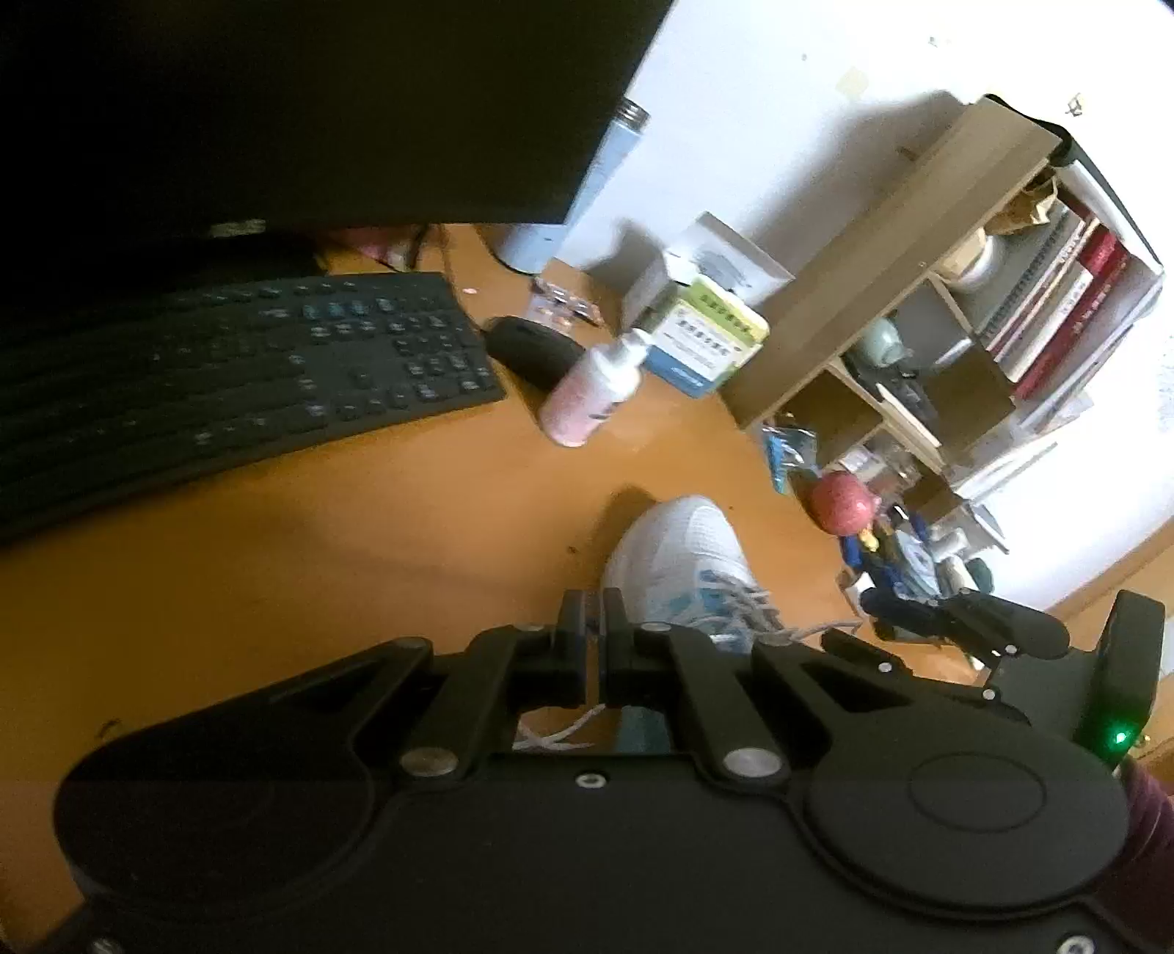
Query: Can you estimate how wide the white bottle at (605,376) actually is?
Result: 4.4cm
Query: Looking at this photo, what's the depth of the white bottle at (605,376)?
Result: 39.2cm
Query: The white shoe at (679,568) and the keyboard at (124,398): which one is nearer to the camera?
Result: the keyboard
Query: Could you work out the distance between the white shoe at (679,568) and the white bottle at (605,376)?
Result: 14.6cm
